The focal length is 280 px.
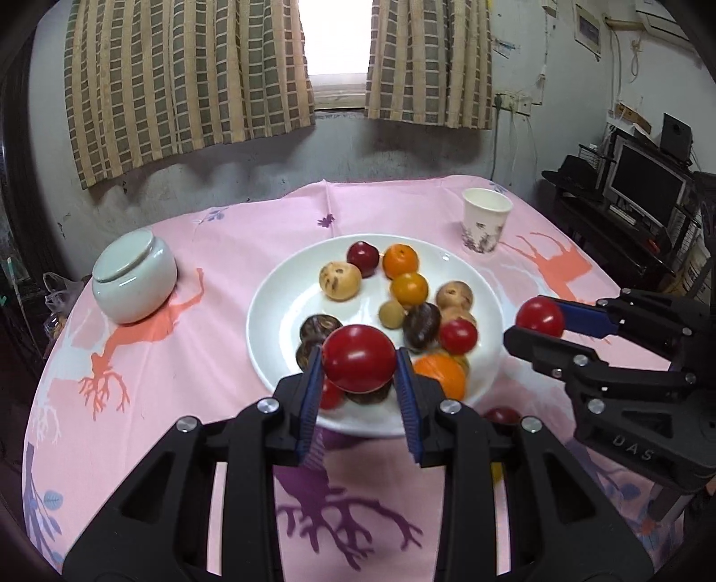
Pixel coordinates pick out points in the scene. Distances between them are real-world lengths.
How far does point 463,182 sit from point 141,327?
651 millimetres

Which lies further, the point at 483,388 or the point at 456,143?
the point at 456,143

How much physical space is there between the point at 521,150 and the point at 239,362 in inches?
51.28

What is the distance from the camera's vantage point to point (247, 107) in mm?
628

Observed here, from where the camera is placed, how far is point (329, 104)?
2.517ft

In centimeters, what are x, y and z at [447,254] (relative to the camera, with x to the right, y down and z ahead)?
(11.1, -3.7, 32.8)

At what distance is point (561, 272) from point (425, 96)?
2.145ft

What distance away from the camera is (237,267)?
34.5 centimetres

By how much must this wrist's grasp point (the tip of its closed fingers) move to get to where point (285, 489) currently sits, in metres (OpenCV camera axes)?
(-0.052, 0.114, 0.022)

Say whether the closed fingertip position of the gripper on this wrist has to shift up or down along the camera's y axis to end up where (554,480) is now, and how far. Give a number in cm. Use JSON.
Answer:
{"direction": "down", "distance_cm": 1.8}

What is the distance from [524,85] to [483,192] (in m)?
0.978

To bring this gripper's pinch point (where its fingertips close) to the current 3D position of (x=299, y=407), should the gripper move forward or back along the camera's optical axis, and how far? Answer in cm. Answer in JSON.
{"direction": "back", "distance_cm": 5.2}

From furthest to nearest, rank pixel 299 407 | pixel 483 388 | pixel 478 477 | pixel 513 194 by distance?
pixel 513 194 > pixel 483 388 > pixel 299 407 > pixel 478 477

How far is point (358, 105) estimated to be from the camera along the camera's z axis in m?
0.788

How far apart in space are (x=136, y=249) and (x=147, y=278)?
0.041m

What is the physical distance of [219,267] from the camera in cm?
34.4

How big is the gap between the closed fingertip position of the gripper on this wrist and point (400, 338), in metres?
0.144

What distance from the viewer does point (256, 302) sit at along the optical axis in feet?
0.878

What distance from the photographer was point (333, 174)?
93.2cm

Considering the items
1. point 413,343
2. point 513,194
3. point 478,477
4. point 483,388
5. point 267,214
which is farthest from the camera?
point 513,194

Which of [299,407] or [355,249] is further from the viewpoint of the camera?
[355,249]

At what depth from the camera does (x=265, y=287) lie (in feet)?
0.935

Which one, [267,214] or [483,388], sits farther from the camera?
[267,214]

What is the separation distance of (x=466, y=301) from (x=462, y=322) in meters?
0.060

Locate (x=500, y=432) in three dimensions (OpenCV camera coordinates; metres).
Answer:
(0.045, 0.047, 0.069)

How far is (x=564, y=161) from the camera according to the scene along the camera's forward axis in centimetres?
86.7

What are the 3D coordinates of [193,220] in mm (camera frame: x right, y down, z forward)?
(-317, -121, 451)
